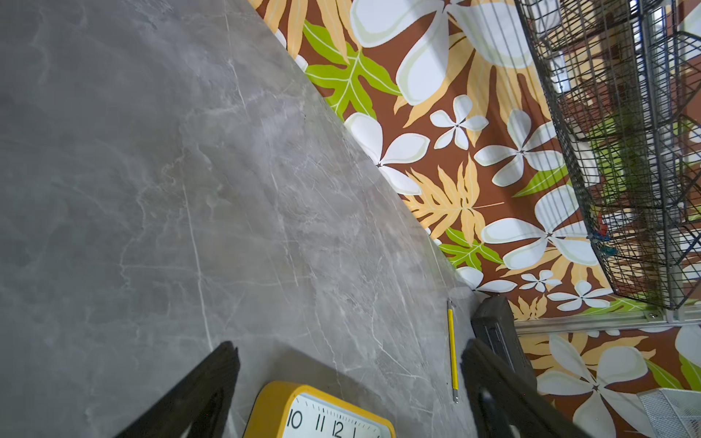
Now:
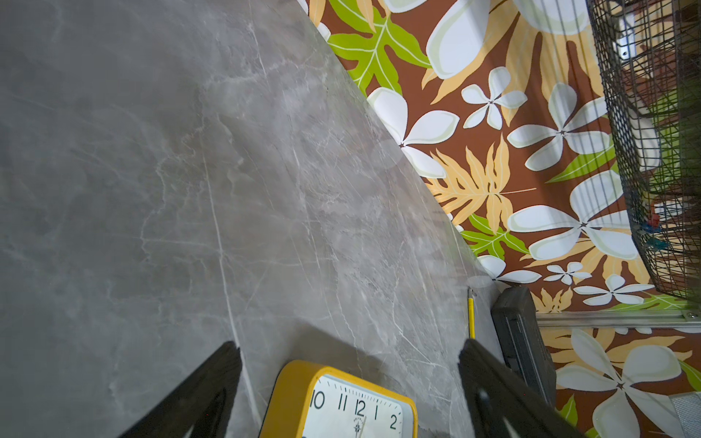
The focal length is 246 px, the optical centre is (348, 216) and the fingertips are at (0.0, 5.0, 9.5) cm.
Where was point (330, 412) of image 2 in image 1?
[308, 432]
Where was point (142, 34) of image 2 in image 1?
[125, 73]
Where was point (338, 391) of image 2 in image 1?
[316, 412]
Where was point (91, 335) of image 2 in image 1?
[68, 362]
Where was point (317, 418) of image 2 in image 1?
[294, 434]
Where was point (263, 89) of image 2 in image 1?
[242, 118]
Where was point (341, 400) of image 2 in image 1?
[319, 421]
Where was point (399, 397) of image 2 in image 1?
[378, 419]
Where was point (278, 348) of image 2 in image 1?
[257, 367]
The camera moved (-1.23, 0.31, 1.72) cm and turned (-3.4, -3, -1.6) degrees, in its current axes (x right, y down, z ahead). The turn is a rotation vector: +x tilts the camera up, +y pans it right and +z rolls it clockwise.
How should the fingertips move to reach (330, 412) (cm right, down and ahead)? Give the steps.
Same point in image 1: (308, 432)
Lens distortion: small
Without the rotation = (308, 432) rotated by (3.4, 3, 1.6) degrees = (317, 405)
Shift in x = 317 − 330 = -13 px
Pixels from centre = 317 − 348 = -31 px
Depth = (focal length × move right − pixels from centre × move ahead) / shift = (246 × (-1.23) − (-31) × 1.72) / (-13) = (-302.58 − (-53.32)) / (-13) = -249.26 / (-13) = 19.2 cm
Right of the camera ≈ -1.4 cm
Down from the camera ≈ 14.3 cm
From the fingertips = (right, down, depth) − fingertips = (-1.4, 14.3, 19.2) − (0.0, 5.0, 9.5) = (-1.4, 9.3, 9.7) cm
Between the fingers? no
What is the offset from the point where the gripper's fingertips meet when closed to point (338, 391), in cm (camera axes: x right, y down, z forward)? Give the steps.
Same point in image 1: (316, 412)
Lens distortion: small
Without the rotation = (316, 412) rotated by (3.4, 3, 1.6) degrees = (325, 387)
Shift in x = 325 − 338 = -13 px
Pixels from centre = 325 − 348 = -23 px
Depth = (focal length × move right − pixels from centre × move ahead) / shift = (246 × (-1.23) − (-23) × 1.72) / (-13) = (-302.58 − (-39.56)) / (-13) = -263.02 / (-13) = 20.2 cm
Right of the camera ≈ -0.8 cm
Down from the camera ≈ 13.5 cm
From the fingertips = (right, down, depth) − fingertips = (-0.8, 13.5, 20.2) − (0.0, 5.0, 9.5) = (-0.8, 8.5, 10.7) cm
Between the fingers? no
